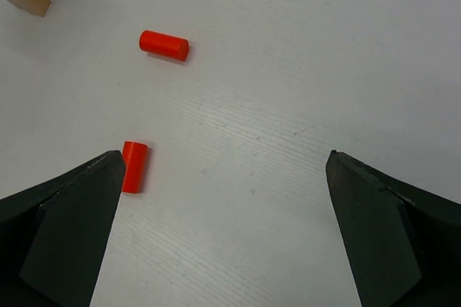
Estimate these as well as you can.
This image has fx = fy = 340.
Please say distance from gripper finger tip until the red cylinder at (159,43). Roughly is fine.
The red cylinder at (159,43) is 240 mm away.
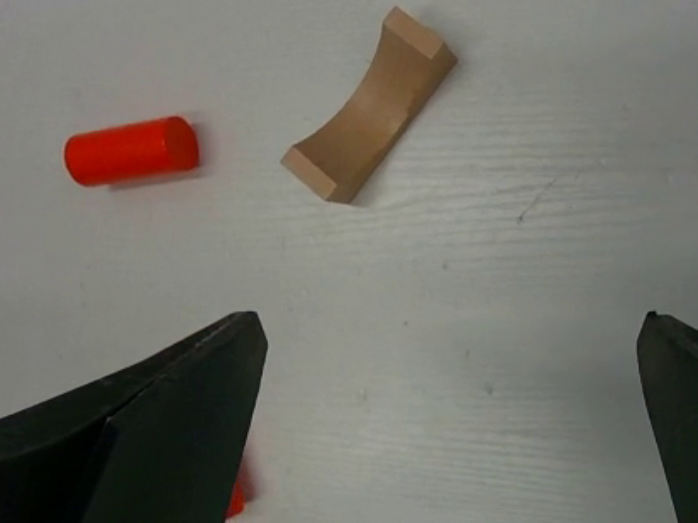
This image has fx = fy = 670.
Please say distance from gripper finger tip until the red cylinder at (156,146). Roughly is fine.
The red cylinder at (156,146) is 178 mm away.
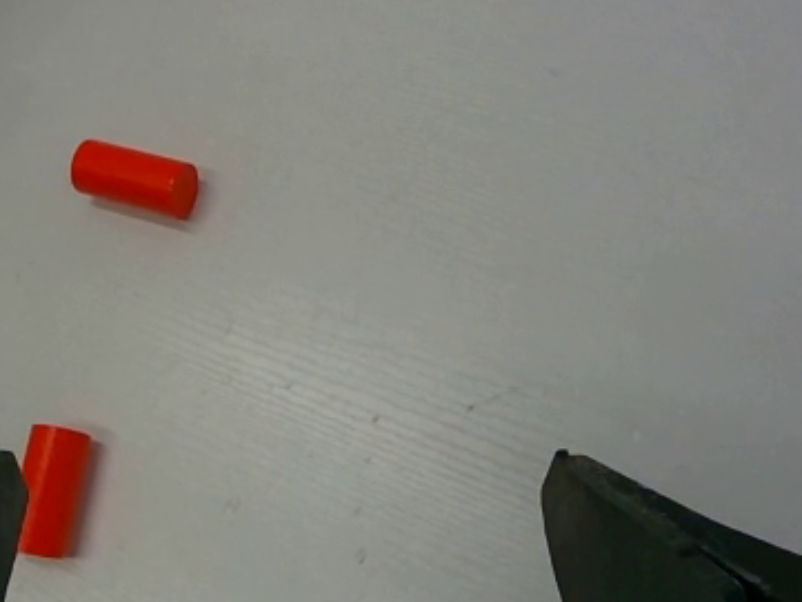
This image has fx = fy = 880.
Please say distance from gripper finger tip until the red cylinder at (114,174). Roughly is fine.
The red cylinder at (114,174) is 241 mm away.
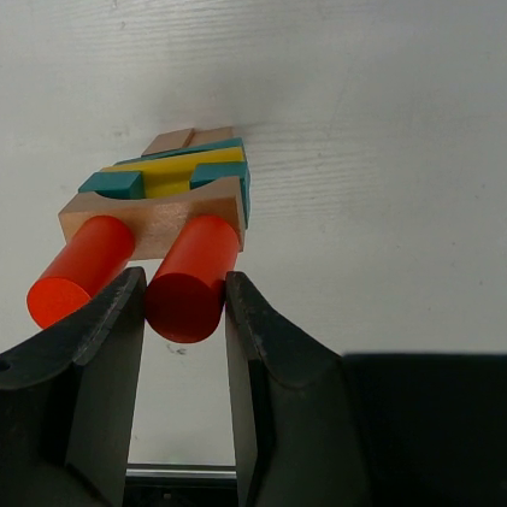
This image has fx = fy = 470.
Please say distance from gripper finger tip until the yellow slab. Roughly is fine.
The yellow slab is 96 mm away.
